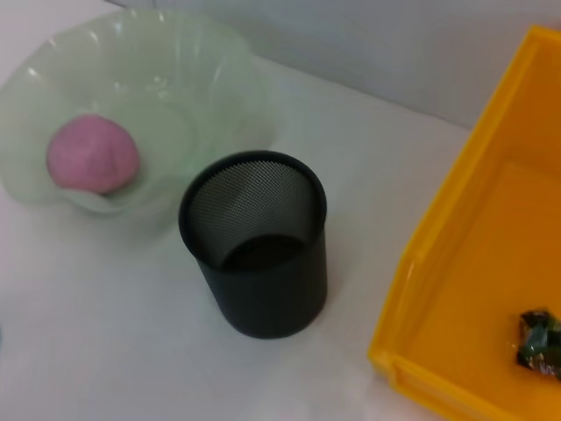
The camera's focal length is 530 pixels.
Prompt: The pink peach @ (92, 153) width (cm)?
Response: 6.4 cm

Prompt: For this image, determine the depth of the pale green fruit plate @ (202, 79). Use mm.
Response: 474 mm

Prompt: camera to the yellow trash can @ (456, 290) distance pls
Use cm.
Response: 35.8 cm

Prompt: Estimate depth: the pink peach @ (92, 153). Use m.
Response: 0.390 m

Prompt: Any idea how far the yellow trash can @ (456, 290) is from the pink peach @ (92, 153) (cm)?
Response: 27.4 cm

